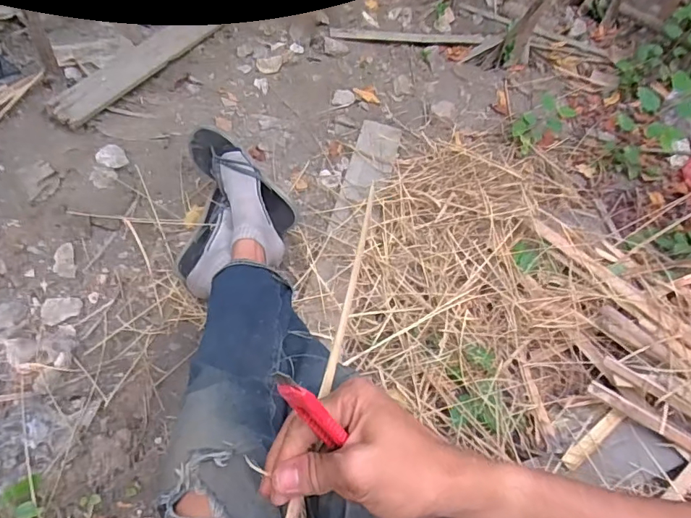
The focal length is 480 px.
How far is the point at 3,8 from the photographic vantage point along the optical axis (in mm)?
1122

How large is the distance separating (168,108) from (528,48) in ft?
3.49

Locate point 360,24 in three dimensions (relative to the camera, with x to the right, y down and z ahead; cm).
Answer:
(4.5, -69.6, 142.8)

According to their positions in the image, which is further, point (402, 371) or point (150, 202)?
point (150, 202)

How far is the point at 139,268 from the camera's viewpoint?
3.157 ft

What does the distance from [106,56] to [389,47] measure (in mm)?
759

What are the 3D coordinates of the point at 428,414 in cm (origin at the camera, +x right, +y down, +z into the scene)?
(14.4, 27.0, 83.5)

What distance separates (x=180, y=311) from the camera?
91.6 cm

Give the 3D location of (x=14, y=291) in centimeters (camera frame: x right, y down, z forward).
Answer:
(-62.0, 6.2, 88.9)

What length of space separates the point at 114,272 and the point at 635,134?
1.38m

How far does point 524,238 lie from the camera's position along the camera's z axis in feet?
3.37

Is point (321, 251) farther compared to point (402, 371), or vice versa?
point (321, 251)

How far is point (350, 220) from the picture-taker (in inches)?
42.22

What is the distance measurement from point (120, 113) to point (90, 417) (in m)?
0.70

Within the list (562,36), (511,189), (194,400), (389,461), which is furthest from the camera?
(562,36)

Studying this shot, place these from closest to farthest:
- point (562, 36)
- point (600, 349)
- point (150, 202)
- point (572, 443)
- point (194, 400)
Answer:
point (194, 400) → point (572, 443) → point (600, 349) → point (150, 202) → point (562, 36)

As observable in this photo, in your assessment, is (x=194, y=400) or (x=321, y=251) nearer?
(x=194, y=400)

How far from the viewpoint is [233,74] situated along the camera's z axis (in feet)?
4.11

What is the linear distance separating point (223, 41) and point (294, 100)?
0.26 meters

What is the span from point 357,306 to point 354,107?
0.61 metres

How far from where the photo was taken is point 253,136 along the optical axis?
1167 millimetres

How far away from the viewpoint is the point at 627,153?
4.043 feet

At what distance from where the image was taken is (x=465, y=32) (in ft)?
4.90
